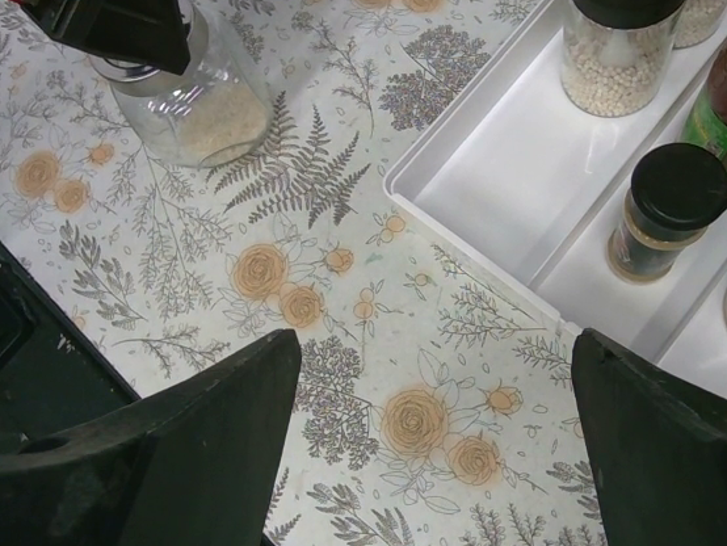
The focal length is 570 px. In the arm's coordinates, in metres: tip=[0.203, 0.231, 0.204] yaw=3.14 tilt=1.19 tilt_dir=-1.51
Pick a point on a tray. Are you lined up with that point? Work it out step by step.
Tray: at (505, 181)
Where the gripper would land if lowered straight down: (495, 401)
Offset right in the image: about 0.013 m
Offset up in the image: about 0.139 m
Image right, in the arm's axes = (cos(yaw), sin(yaw)) = (cos(3.14), sin(3.14)) = (-1.000, 0.002)
Image up, in the arm's axes = (-sin(yaw), cos(yaw)) = (-0.002, -1.000)
Move = offset right * image right + offset up * image up = 0.013 * (-1.000, 0.002) + 0.139 * (-0.002, -1.000) = (-0.013, -0.139) m
New position = tip + move = (0.203, 0.231) + (-0.013, -0.139) = (0.190, 0.092) m
Length of the move = sqrt((-0.013)^2 + (-0.139)^2) = 0.140 m
Lined up (within 0.02 m)? 0.140 >= 0.02, so no
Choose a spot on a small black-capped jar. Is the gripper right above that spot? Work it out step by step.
Small black-capped jar: at (679, 194)
Where the gripper would land if lowered straight down: (495, 401)
Offset right in the image: about 0.090 m
Offset up in the image: about 0.075 m
Image right, in the arm's axes = (cos(yaw), sin(yaw)) = (cos(3.14), sin(3.14)) = (-1.000, 0.002)
Image up, in the arm's axes = (-sin(yaw), cos(yaw)) = (-0.002, -1.000)
Move = offset right * image right + offset up * image up = 0.090 * (-1.000, 0.002) + 0.075 * (-0.002, -1.000) = (-0.090, -0.075) m
New position = tip + move = (0.203, 0.231) + (-0.090, -0.075) = (0.113, 0.156) m
Length of the move = sqrt((-0.090)^2 + (-0.075)^2) = 0.117 m
Lined up (within 0.02 m)? 0.117 >= 0.02, so no
